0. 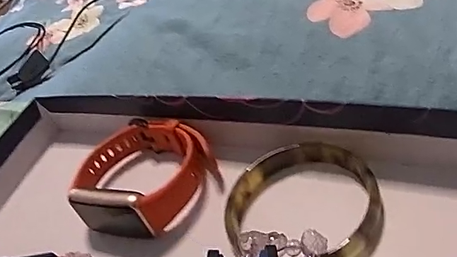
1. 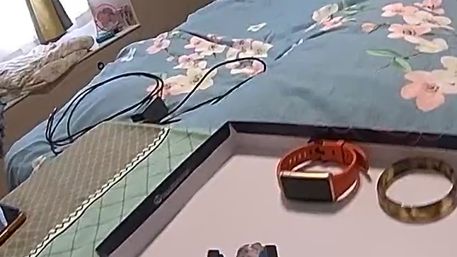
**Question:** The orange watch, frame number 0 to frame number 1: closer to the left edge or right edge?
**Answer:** right edge

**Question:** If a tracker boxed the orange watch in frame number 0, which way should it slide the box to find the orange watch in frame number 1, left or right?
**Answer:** right

